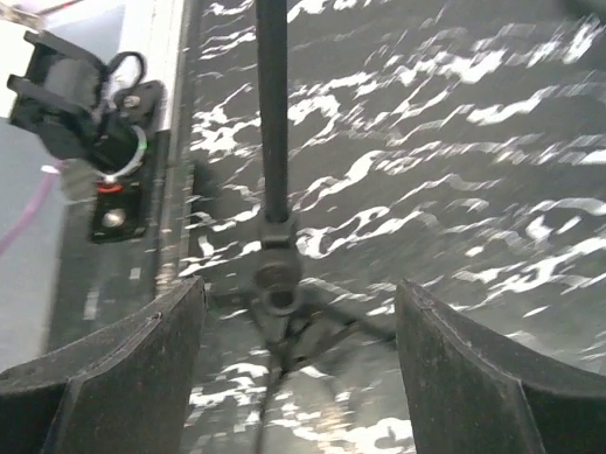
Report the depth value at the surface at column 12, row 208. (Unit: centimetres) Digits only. 54.9
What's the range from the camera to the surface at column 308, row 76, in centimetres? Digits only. 46.7
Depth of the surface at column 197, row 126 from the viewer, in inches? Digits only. 19.4
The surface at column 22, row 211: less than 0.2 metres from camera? no
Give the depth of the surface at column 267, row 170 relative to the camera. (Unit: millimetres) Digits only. 181
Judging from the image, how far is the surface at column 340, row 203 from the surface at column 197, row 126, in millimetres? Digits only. 194
